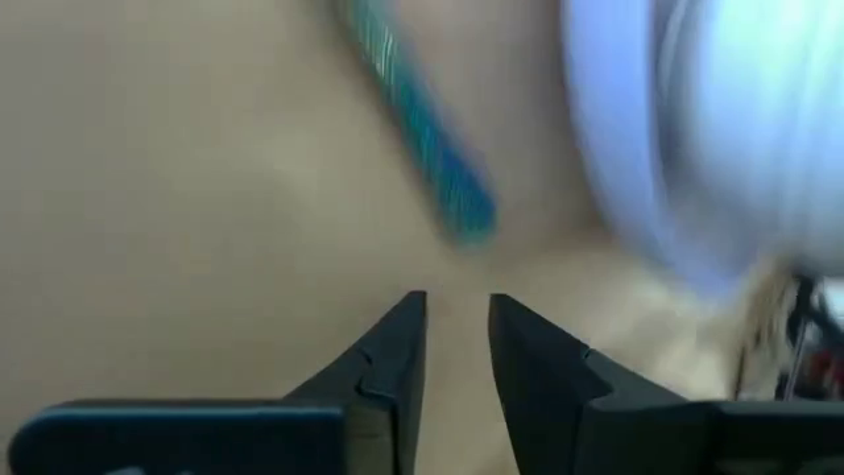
Is the fork at (421, 124) on the gripper's right or left side?
Left.
Up or down relative to the camera picture to get the arm pointing at the fork at (421, 124)?
Up.
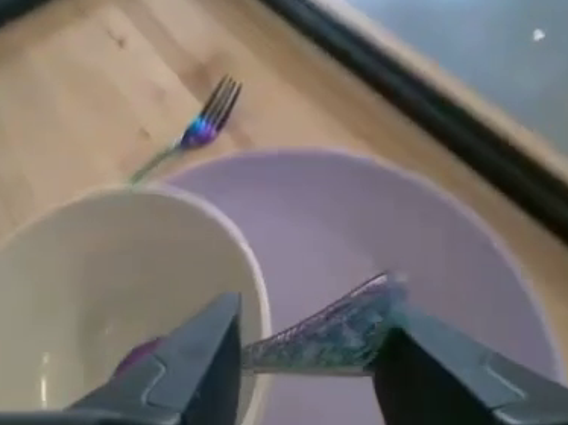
Is the fork on the gripper's right or left side?
Left.
